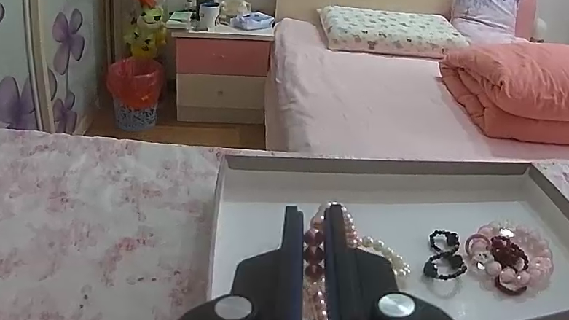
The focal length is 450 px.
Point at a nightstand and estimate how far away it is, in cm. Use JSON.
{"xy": [224, 64], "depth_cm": 202.8}
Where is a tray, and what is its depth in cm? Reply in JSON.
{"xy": [397, 202], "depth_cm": 41.4}
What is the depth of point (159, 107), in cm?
218.0
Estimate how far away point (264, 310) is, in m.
0.077
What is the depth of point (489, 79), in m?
1.315
